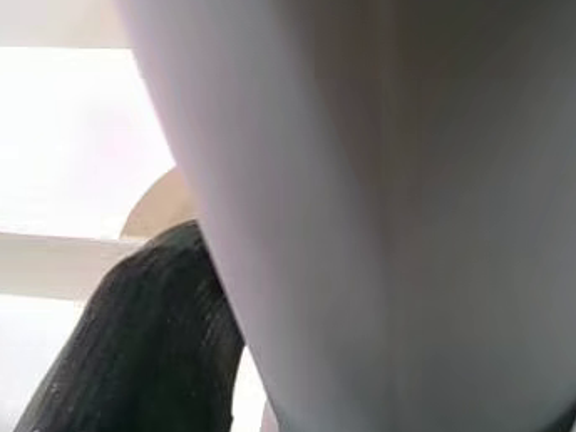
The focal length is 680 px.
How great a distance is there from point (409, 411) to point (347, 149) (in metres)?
0.023

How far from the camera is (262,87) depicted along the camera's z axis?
5.1cm

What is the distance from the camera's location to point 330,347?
0.057 metres

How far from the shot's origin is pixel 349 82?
0.048m

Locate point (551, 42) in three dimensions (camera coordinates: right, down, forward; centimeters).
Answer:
(1.9, -1.2, 4.6)

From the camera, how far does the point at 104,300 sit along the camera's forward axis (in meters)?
0.071

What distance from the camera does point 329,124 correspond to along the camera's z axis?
0.166 feet

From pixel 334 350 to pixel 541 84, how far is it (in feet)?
0.088

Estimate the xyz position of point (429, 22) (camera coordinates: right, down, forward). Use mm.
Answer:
(10, -13, 45)

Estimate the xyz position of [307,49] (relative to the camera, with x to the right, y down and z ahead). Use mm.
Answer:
(1, -12, 47)

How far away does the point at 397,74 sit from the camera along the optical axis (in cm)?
4.7

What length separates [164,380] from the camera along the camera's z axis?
63 mm

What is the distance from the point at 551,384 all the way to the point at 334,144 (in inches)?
1.14

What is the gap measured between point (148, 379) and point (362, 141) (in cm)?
2.9

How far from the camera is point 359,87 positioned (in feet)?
0.158

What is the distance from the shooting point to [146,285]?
0.225ft
